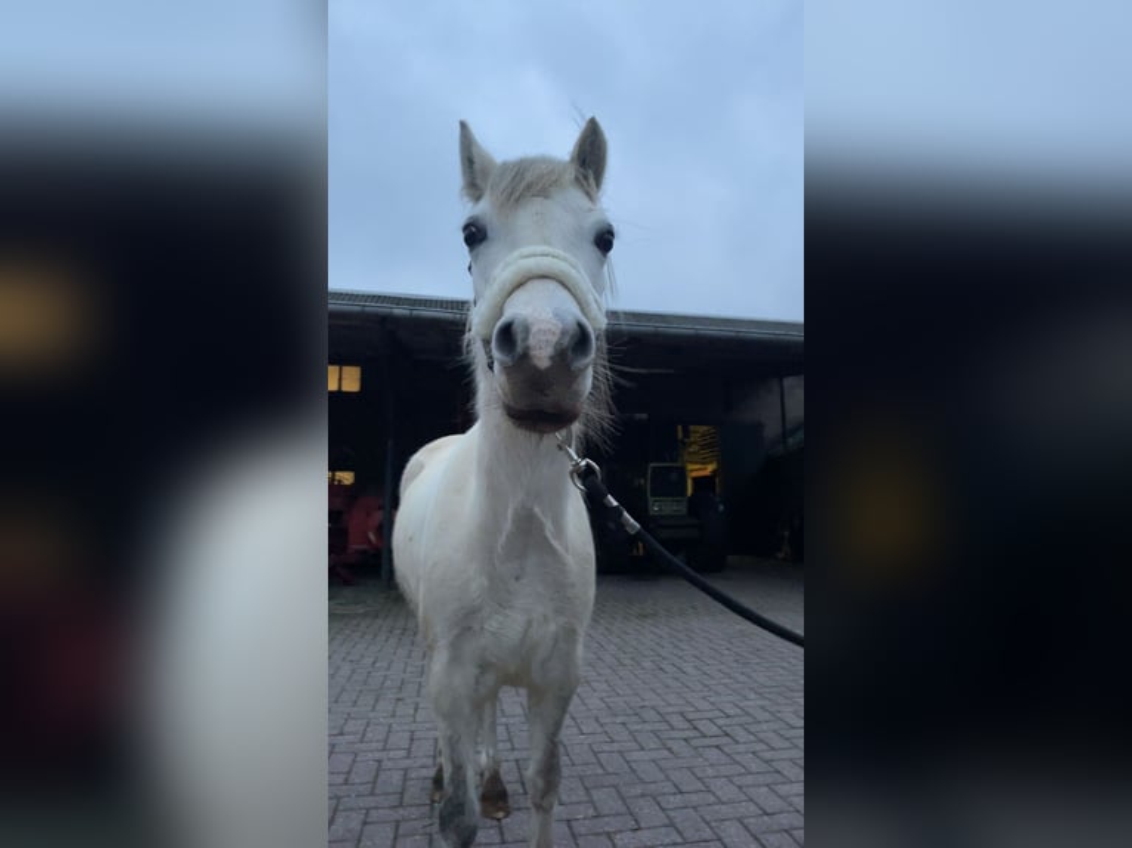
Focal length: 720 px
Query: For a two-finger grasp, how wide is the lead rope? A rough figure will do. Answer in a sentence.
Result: The lead rope measures 0.02 meters across.
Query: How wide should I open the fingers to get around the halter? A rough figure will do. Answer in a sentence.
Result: The estimated width of the halter is 0.15 meters.
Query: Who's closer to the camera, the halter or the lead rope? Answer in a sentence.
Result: Of the halter and the lead rope, the shallower in depth is the halter.
